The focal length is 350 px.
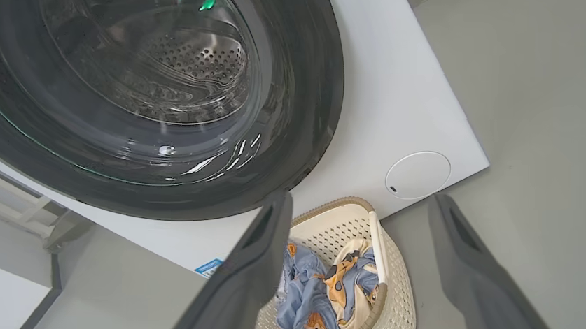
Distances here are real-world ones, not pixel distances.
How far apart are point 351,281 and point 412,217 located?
0.171 meters

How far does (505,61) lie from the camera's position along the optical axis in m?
0.643

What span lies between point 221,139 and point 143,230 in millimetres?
234

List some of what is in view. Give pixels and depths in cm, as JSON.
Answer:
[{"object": "basket", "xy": [398, 314], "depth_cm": 40.6}]

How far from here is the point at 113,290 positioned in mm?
1134

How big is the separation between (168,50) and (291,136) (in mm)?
202

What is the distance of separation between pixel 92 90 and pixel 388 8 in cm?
40.5

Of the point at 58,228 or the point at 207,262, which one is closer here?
the point at 207,262

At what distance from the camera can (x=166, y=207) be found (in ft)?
1.712

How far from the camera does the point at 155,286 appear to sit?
3.237 ft

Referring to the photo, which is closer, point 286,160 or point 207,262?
point 286,160

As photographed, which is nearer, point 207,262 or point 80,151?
point 80,151

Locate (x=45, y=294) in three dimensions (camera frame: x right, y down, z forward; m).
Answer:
(-0.881, 0.467, 1.398)

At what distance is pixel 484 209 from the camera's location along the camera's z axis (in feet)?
1.614

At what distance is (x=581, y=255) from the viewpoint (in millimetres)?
371

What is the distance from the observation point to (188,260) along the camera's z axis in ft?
2.190

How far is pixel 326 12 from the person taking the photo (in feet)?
1.045

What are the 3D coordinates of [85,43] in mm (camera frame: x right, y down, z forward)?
(-253, -150, 460)
